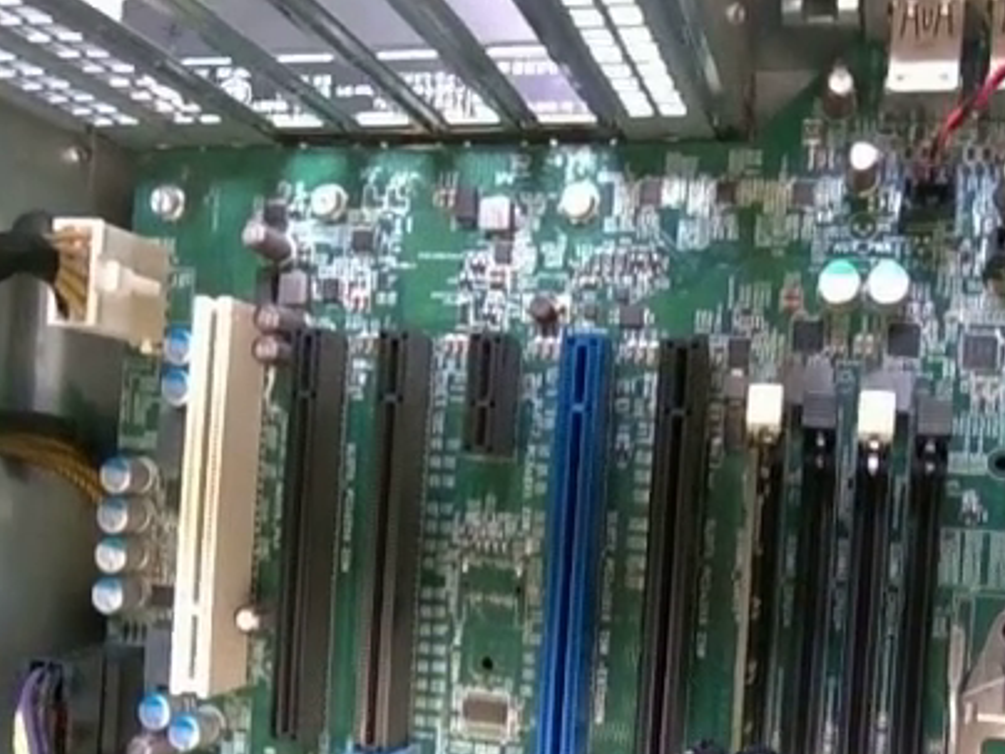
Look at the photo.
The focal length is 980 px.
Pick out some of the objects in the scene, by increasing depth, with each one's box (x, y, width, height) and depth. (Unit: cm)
black memory slot: [741, 438, 45, 309], 19.6 cm
black expansion slot: [463, 333, 59, 125], 20.2 cm
black expansion slot: [353, 331, 80, 421], 20.6 cm
black expansion slot: [271, 328, 77, 419], 21.0 cm
white power connector: [45, 219, 127, 132], 21.2 cm
blue and silver capacitor: [167, 704, 59, 48], 21.7 cm
blue and silver capacitor: [159, 366, 30, 42], 21.9 cm
blue and silver capacitor: [162, 326, 30, 40], 21.9 cm
blue and silver capacitor: [100, 455, 59, 40], 22.1 cm

